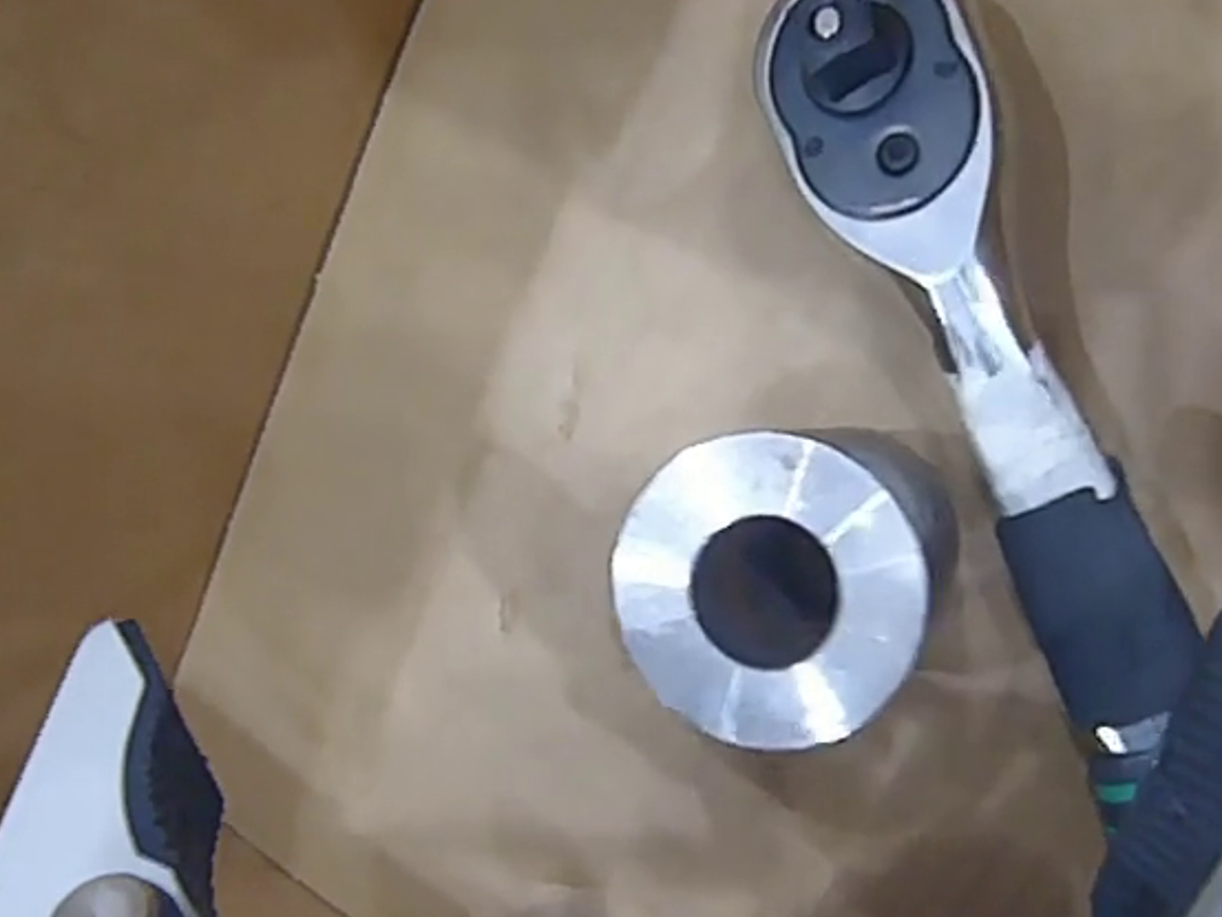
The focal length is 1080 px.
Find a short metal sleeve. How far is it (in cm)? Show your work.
Pixel: (774, 615)
Endpoints: (613, 591), (938, 591)
Size in the image = 938 − 613 = 325 px
Real size ≈ 4.0 cm
Distance from the camera = focal length × real size / size in the image = 1080 × 4.0 / 325 = 13.3 cm
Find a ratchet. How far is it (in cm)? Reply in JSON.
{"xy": [929, 230], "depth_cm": 14.0}
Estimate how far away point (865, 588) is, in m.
0.125
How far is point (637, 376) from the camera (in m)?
0.178
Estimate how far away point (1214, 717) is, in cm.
9.5
